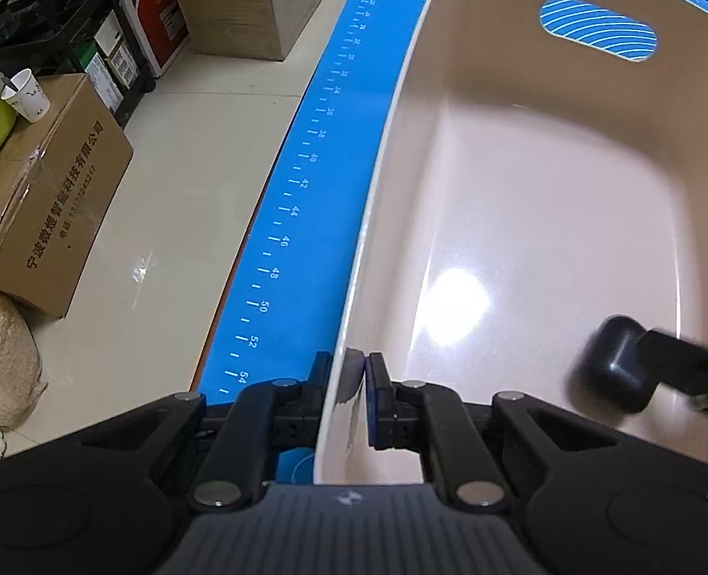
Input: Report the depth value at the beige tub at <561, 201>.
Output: ~0.241 m
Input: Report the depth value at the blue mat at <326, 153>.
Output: ~0.256 m
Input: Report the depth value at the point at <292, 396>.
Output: ~0.103 m
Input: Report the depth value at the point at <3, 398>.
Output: ~0.557 m
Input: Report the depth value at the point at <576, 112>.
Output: ~0.259 m
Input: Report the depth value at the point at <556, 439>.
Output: ~0.076 m
